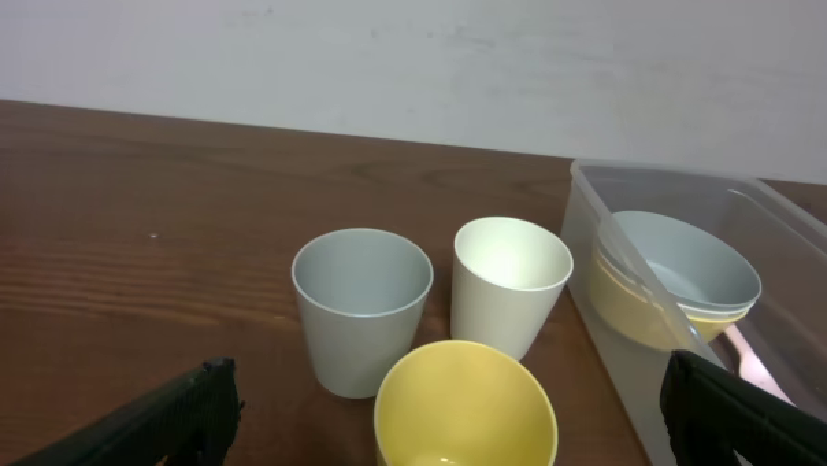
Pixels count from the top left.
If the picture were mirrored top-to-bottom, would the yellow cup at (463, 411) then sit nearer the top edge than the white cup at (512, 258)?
Yes.

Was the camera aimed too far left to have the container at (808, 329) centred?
Yes.

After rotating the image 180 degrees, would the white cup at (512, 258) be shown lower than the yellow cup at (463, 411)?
Yes.

